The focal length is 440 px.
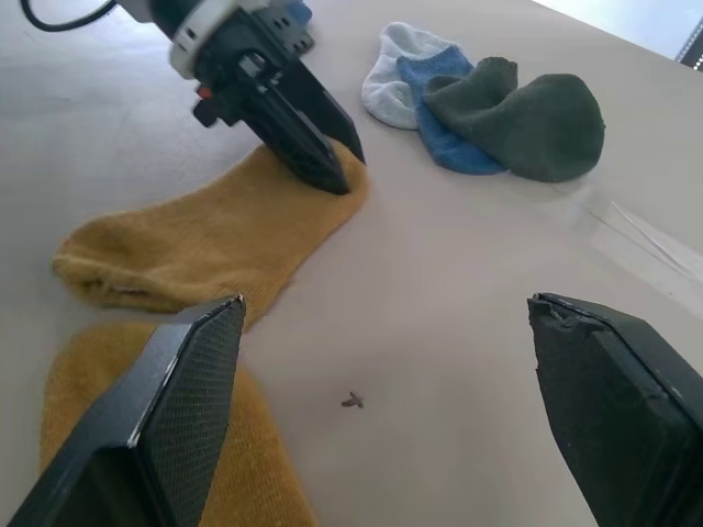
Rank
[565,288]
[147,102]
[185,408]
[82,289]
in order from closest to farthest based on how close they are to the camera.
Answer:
[185,408]
[82,289]
[565,288]
[147,102]

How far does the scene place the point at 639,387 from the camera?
0.203 ft

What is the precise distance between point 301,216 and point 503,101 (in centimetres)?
17.0

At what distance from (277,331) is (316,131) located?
0.119 metres

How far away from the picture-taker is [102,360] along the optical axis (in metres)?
0.156

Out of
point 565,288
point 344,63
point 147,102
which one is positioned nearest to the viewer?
point 565,288

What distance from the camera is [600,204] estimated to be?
0.290 metres

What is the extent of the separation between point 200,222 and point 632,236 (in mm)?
259

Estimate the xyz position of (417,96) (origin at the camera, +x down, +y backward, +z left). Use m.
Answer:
(-0.128, -0.330, -0.055)

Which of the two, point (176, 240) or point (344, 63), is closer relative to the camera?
point (176, 240)

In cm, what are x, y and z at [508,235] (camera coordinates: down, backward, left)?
(-1.6, -25.6, -9.6)

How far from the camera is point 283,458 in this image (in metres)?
0.142

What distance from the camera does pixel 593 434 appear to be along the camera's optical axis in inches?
2.83

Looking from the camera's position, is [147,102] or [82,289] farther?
[147,102]

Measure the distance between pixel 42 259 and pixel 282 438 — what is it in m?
0.142

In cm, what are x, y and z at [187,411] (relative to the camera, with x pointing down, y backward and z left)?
(2.3, -6.8, 2.5)

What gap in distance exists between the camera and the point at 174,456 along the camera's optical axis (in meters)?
0.063

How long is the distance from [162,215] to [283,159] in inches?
2.90

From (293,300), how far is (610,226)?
211 millimetres

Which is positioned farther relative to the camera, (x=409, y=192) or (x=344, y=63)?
(x=344, y=63)

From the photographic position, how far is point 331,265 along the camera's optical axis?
0.722 ft

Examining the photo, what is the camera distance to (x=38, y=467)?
140 mm

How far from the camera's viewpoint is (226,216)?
0.737 ft
